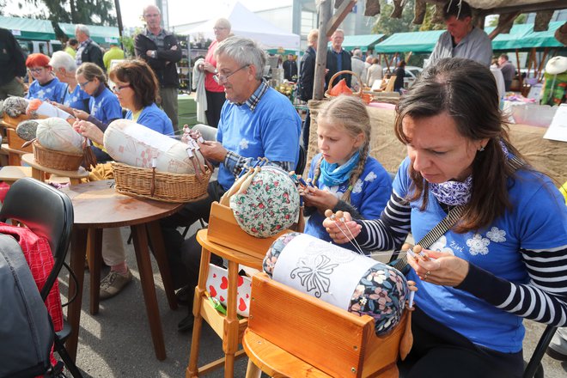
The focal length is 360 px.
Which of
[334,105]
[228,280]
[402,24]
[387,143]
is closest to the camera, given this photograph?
[228,280]

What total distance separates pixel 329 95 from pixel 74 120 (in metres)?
2.49

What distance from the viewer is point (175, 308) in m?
2.47

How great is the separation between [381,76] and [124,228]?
10559 millimetres

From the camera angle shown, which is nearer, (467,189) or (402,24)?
(467,189)

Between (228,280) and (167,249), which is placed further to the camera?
(167,249)

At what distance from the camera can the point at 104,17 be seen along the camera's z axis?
32656 mm

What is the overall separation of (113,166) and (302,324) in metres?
1.42

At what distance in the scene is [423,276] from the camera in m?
1.03

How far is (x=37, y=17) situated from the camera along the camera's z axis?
3078cm

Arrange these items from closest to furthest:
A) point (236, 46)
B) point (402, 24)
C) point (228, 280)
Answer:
point (228, 280) < point (236, 46) < point (402, 24)

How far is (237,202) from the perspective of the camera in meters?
1.35

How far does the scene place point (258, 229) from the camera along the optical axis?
53.4 inches

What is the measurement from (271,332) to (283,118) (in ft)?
4.35

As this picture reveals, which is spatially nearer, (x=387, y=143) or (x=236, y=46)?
(x=236, y=46)

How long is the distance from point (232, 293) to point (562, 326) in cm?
111

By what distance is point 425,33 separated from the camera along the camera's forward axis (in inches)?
779

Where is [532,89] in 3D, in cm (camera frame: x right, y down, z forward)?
(590, -235, 862)

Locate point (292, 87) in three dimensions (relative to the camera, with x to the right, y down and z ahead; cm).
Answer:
(24, -267, 953)

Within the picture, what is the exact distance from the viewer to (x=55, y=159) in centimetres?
231

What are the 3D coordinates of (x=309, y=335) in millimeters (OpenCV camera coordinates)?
(75, 420, 1042)

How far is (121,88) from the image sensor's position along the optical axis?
266cm

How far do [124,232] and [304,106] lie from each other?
3775mm
